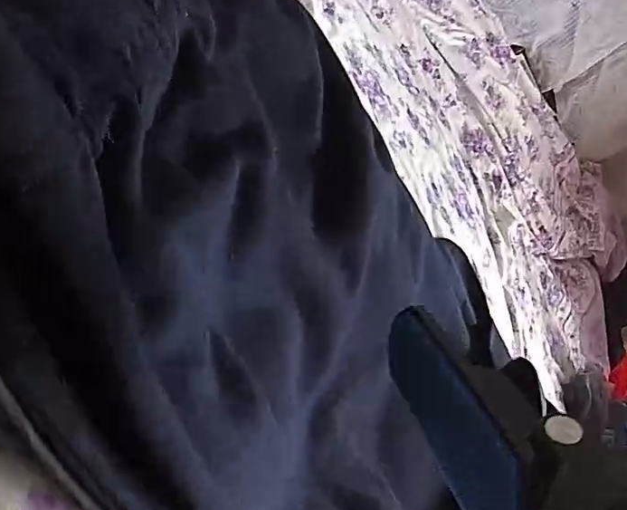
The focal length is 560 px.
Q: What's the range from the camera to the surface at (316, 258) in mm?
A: 181 millimetres
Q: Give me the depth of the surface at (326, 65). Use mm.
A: 181 millimetres
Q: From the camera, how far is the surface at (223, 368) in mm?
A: 140 millimetres
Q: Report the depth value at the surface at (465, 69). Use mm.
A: 767 millimetres
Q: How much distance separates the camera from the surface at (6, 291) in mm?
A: 87 millimetres
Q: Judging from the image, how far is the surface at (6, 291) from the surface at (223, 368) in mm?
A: 65 millimetres
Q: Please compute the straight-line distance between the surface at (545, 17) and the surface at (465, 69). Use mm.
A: 211 millimetres
